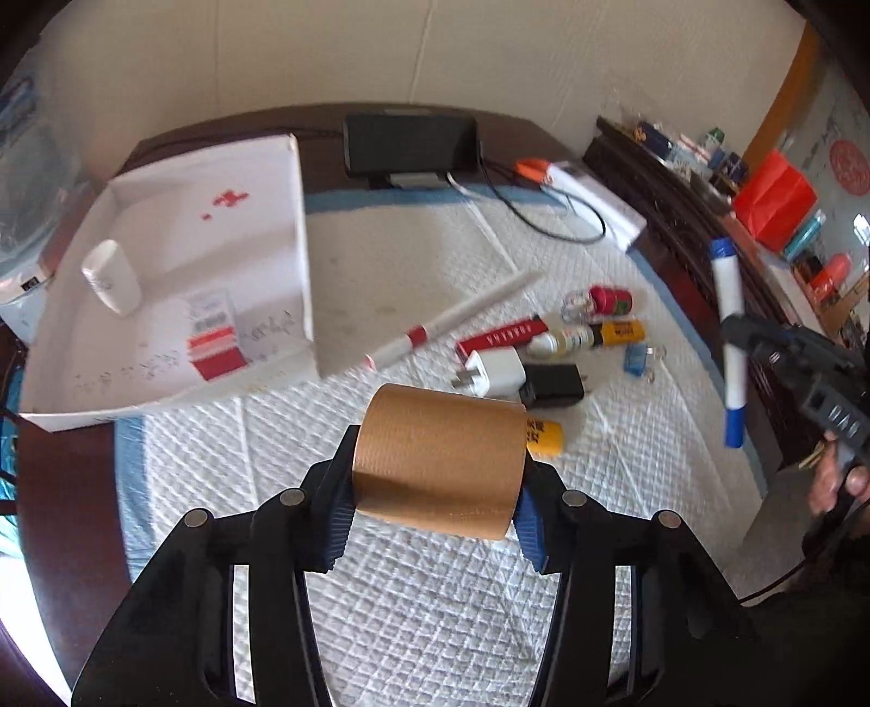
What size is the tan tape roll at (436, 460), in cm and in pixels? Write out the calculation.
Real span ≈ 4.8 cm
Edges: (355, 449), (521, 474)
Apparent span = √((521 − 355)² + (474 − 449)²) = 168 px
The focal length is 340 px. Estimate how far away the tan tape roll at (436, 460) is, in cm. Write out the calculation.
Depth = focal length × real span ÷ apparent span = 340 × 4.8 ÷ 168 = 9.7 cm
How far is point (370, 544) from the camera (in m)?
0.159
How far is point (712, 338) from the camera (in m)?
0.333
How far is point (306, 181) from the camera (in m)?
0.311
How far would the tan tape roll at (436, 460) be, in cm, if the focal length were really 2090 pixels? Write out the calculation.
Depth = focal length × real span ÷ apparent span = 2090 × 4.8 ÷ 168 = 59.7 cm
